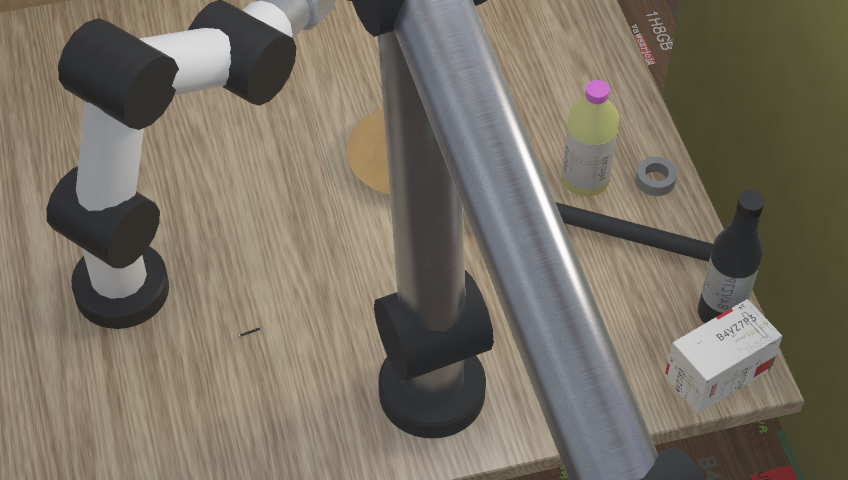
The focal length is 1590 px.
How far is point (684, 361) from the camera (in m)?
1.920
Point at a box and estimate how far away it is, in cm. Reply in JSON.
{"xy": [722, 355], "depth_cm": 191.4}
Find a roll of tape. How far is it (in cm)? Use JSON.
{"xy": [656, 185], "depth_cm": 214.6}
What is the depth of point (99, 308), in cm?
200.0
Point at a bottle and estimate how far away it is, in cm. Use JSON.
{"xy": [733, 260], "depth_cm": 191.4}
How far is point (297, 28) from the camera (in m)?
1.966
